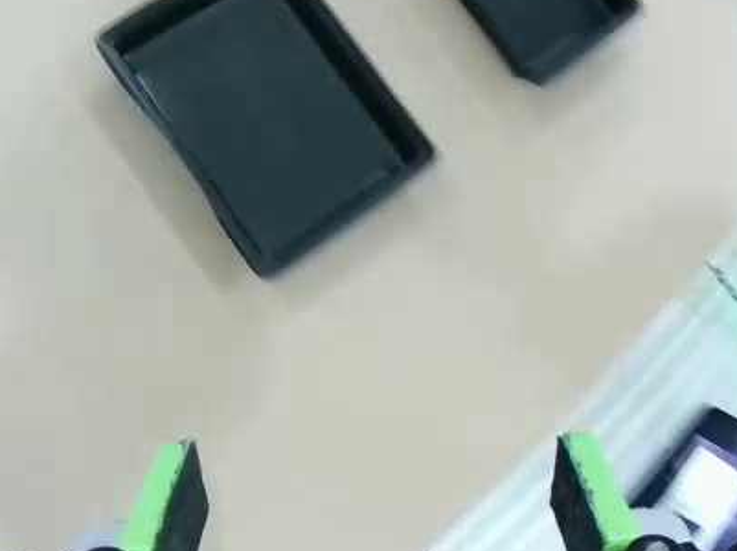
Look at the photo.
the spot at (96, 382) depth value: 15 inches.
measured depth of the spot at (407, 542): 17 inches.
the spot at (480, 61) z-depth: 18 inches.
